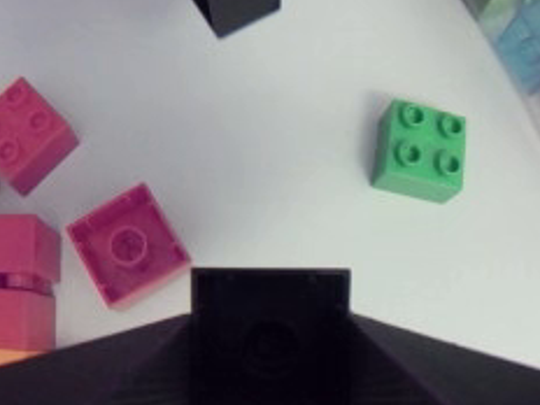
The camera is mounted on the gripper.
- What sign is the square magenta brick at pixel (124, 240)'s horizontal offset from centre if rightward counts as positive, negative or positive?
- Negative
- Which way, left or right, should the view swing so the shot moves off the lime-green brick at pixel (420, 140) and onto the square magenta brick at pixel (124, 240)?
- Left
